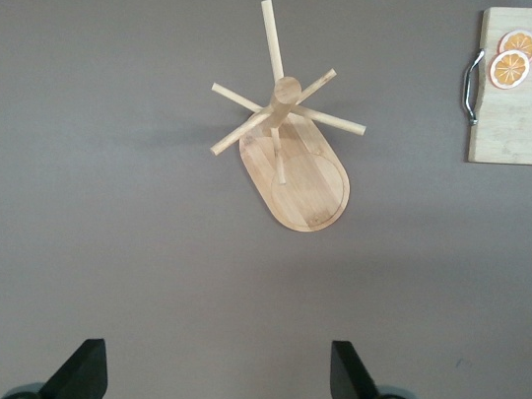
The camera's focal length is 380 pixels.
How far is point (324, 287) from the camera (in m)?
0.65
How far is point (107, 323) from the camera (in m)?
0.66
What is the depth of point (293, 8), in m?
0.60
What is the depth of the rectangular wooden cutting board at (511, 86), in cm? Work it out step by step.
Actual size ≈ 23.8 cm
Opposite edges: (511, 8), (511, 163)
Size in pixels = 163 - 8 = 155 px
Depth = focal length * actual size / size in pixels = 380 * 23.8 / 155 = 58.3 cm
